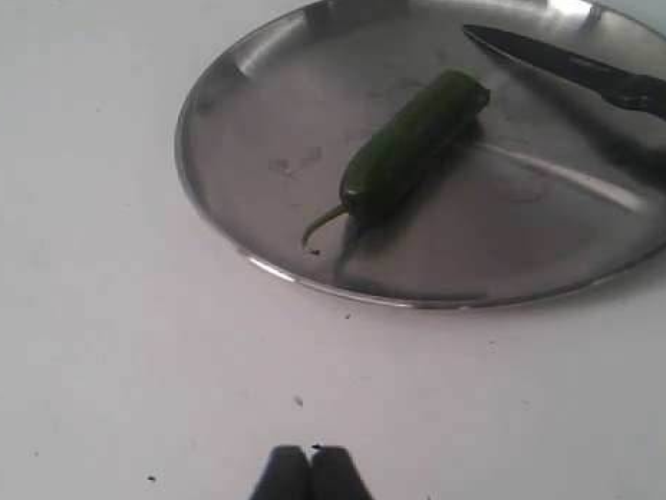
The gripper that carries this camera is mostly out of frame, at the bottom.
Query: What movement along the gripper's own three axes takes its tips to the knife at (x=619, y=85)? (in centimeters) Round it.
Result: 15 right; 5 up; 26 forward
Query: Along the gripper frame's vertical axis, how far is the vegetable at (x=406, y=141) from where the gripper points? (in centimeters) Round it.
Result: 3 up
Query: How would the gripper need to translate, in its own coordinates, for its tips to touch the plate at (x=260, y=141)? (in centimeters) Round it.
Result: 2 left; 2 up; 28 forward
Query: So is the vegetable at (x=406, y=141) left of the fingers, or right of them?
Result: right
